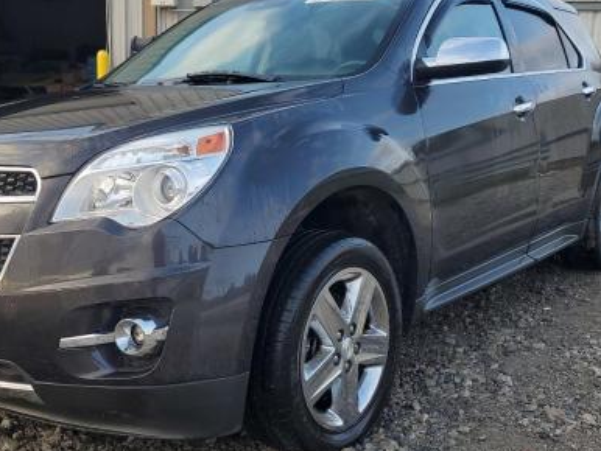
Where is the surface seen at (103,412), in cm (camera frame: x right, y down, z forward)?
(-57, 54, 234)

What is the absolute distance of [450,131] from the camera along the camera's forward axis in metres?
3.46

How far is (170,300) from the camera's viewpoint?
89.8 inches

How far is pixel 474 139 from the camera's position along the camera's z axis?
361cm

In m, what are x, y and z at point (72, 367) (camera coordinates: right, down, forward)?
(-0.65, 0.40, 2.30)

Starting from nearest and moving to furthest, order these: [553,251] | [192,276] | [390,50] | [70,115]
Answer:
[192,276], [70,115], [390,50], [553,251]

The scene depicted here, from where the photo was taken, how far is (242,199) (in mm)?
2413

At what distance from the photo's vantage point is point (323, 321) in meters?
2.75

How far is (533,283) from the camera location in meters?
5.21

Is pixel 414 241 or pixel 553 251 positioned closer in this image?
pixel 414 241

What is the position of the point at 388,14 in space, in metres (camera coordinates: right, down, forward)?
(0.37, -0.90, 3.56)

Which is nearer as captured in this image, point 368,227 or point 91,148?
point 91,148

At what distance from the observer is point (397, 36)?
135 inches

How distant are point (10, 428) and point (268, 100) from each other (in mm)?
1532

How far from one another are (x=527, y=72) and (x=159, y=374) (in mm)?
2808

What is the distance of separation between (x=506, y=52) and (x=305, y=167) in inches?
73.4

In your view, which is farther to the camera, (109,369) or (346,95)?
(346,95)

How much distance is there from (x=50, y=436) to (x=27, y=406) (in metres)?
0.57

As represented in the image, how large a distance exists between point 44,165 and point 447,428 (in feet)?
5.84

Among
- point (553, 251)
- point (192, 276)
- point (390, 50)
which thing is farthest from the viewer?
point (553, 251)

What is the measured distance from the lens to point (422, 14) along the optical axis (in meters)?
3.58

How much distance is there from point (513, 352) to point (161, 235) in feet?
7.48

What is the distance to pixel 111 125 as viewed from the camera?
8.38 feet
